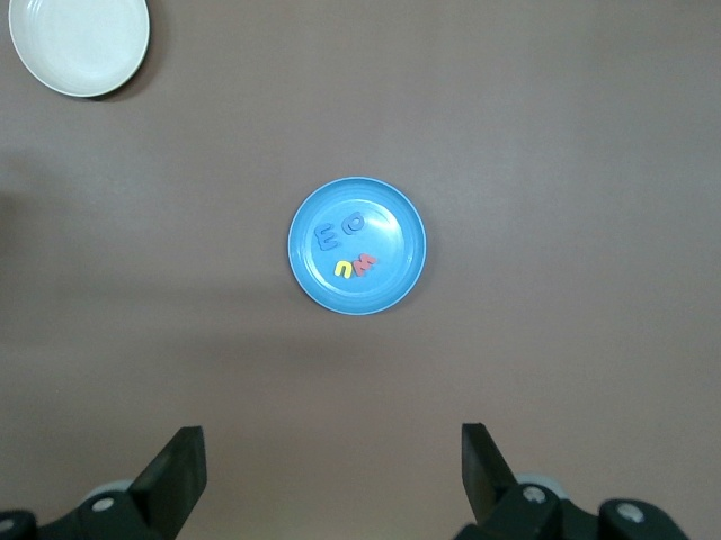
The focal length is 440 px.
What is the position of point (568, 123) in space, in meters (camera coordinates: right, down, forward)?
(0.293, -0.212, 0.618)

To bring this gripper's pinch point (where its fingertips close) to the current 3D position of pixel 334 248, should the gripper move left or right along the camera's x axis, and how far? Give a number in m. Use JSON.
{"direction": "left", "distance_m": 0.032}

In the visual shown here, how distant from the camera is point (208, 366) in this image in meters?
0.671

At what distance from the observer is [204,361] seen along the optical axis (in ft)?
2.201

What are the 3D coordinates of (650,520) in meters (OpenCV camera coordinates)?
(0.061, 0.053, 0.092)

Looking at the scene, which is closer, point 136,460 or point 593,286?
point 593,286

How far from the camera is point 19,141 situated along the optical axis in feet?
2.125

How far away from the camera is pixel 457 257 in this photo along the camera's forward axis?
0.641 metres

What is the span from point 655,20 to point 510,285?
41.6 centimetres

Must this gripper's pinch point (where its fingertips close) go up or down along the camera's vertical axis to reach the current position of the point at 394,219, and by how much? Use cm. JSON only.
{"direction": "up", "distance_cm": 13.5}

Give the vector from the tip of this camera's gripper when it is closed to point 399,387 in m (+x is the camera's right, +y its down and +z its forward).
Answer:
(0.066, 0.117, 0.499)

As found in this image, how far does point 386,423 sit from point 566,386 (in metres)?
0.277

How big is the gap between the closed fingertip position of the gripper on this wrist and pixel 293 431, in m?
0.554

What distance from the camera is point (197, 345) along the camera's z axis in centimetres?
66.9

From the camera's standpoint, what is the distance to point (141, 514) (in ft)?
0.350

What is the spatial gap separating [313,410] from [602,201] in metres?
0.528

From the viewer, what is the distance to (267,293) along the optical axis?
657 millimetres

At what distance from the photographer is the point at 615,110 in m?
0.614

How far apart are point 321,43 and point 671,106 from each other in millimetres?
505

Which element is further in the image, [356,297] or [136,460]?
[136,460]

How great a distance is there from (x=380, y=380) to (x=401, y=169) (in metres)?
0.318

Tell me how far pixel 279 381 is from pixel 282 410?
45mm

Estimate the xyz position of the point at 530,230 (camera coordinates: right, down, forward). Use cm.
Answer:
(24.3, -6.1, 63.4)

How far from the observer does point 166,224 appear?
2.143ft

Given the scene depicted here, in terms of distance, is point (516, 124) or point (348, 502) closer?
point (516, 124)
